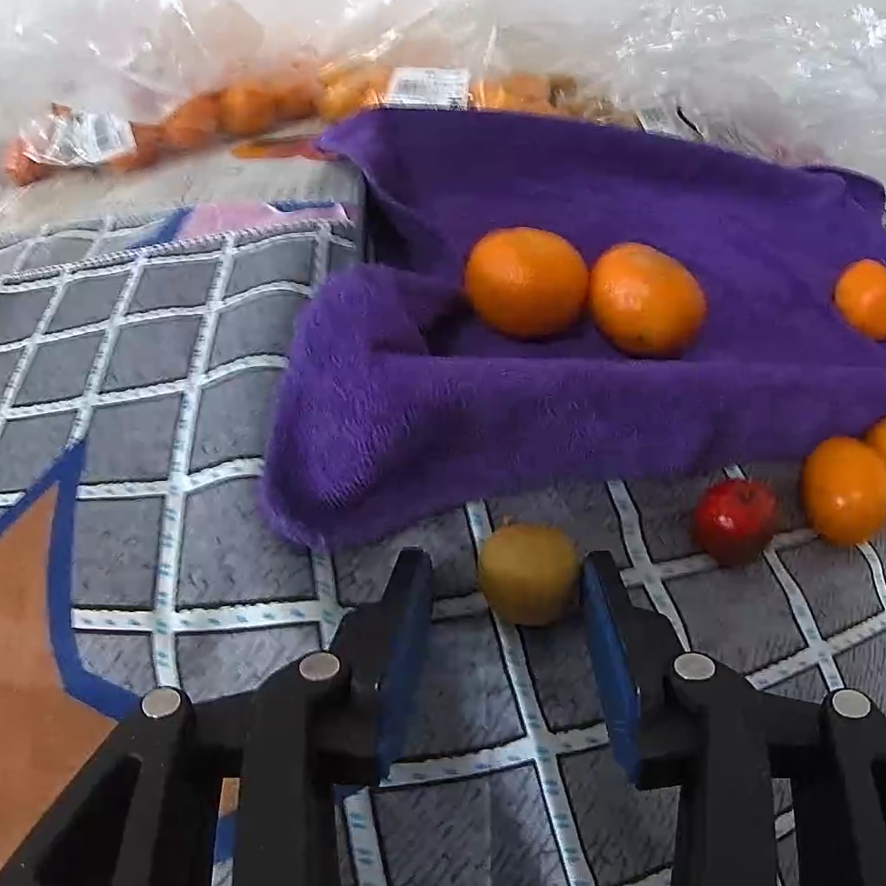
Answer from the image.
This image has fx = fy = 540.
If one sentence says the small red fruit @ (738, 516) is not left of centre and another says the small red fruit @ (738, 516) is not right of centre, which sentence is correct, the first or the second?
the first
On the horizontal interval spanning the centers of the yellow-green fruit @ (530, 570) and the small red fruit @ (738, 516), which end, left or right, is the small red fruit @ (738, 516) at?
right
